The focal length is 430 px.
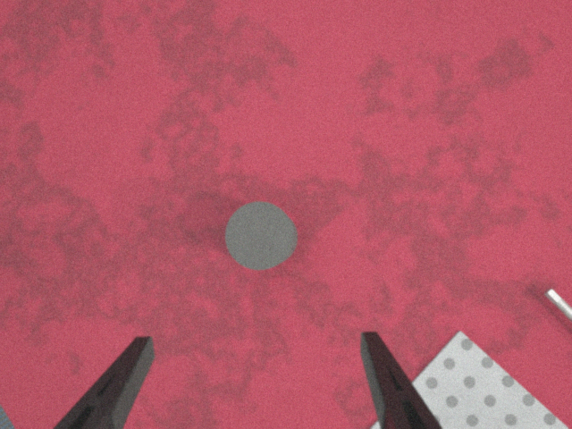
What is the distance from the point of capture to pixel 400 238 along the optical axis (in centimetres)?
35.4

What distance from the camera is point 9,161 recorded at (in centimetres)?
38.2

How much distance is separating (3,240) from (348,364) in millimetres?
313

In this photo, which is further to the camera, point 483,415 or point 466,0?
point 466,0

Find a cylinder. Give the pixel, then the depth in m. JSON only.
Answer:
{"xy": [260, 236], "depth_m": 0.291}

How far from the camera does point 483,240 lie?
35.0 centimetres

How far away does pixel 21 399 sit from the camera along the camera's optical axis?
36.7 centimetres

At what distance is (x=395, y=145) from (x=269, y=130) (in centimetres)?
10.6

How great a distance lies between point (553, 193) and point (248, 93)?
0.862 ft

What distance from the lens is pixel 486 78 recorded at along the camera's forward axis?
1.176 feet

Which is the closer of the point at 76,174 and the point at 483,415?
the point at 483,415

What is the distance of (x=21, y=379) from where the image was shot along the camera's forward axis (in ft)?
1.206

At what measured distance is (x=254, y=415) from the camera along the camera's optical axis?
35.3 centimetres

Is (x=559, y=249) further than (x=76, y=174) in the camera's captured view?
No

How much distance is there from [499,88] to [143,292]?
34.1cm

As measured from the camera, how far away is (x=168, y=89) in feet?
1.234

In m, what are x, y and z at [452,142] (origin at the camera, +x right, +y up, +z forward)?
(0.137, 0.059, 0.357)

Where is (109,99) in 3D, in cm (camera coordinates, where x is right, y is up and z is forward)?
(-15.5, 10.1, 37.9)
